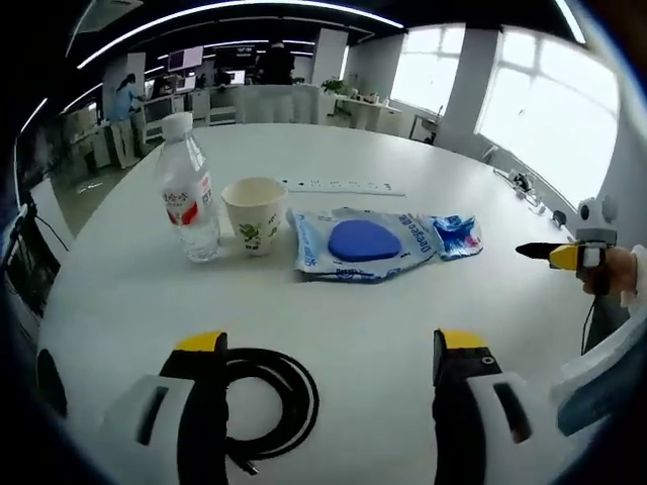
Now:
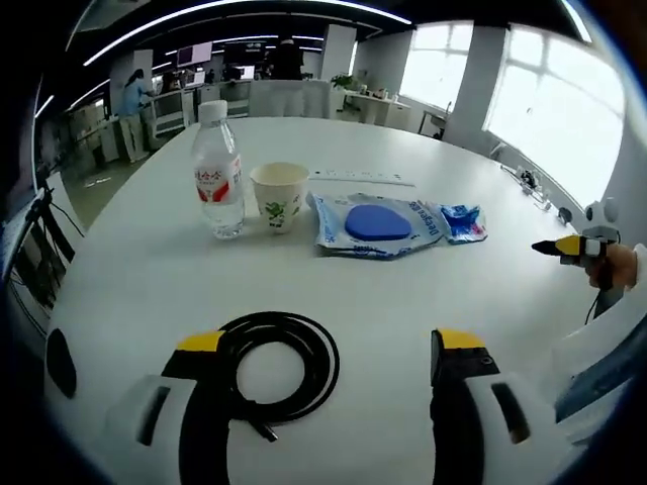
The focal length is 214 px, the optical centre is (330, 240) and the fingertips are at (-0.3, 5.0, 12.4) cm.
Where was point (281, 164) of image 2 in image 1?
[257, 179]
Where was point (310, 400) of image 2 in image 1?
[291, 437]
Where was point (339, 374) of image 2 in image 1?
[320, 409]
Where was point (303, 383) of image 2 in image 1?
[282, 419]
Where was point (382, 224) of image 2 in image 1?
[369, 242]
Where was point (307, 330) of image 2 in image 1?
[284, 366]
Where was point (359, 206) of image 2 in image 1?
[344, 222]
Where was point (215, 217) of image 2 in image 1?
[188, 240]
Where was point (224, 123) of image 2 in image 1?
[190, 138]
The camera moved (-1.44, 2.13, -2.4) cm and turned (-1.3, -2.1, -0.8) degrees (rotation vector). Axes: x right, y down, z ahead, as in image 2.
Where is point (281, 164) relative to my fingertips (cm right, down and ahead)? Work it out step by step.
Same point in image 1: (257, 179)
Lens distortion: too large to triangulate
Depth: about 27.6 cm
Right of the camera: about -6.8 cm
Down from the camera: about -10.6 cm
Offset = (right, down, depth) - fingertips = (-6.8, -10.6, 27.6) - (-0.3, 5.0, 12.4) = (-6.5, -15.6, 15.2) cm
Between the fingers? no
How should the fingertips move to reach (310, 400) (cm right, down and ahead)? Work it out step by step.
Same point in image 1: (291, 437)
Lens distortion: too large to triangulate
Depth: about 14.1 cm
Right of the camera: about -1.7 cm
Down from the camera: about 13.4 cm
Offset = (right, down, depth) - fingertips = (-1.7, 13.4, 14.1) - (-0.3, 5.0, 12.4) = (-1.4, 8.4, 1.7) cm
Between the fingers? no
